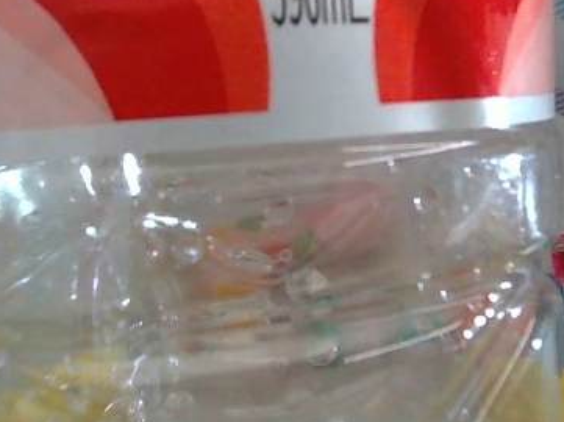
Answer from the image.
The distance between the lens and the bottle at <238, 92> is 0.089 m.
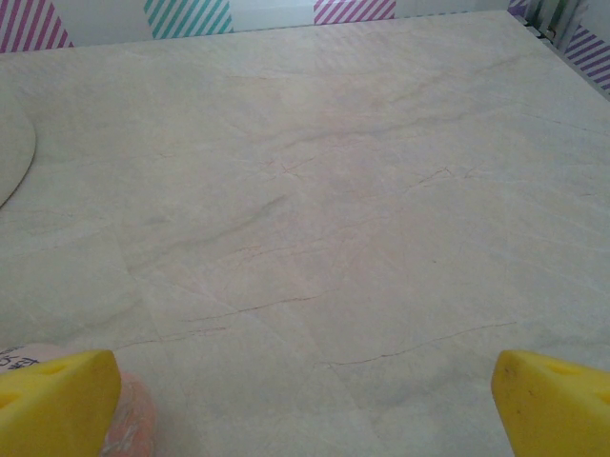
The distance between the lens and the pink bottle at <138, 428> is 0.118 m.
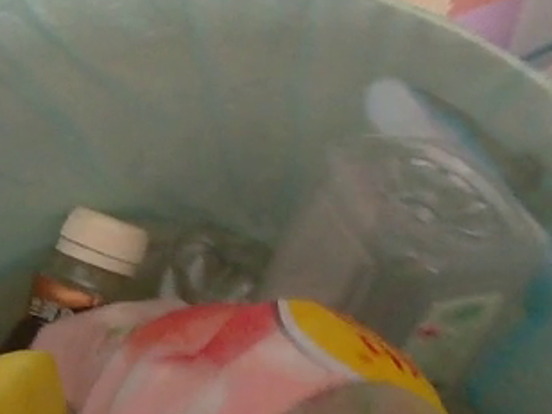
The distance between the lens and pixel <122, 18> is 0.214 m.
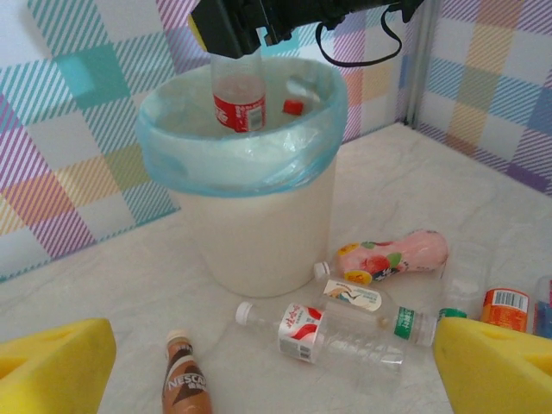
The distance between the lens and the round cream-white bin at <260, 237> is 0.434 m.
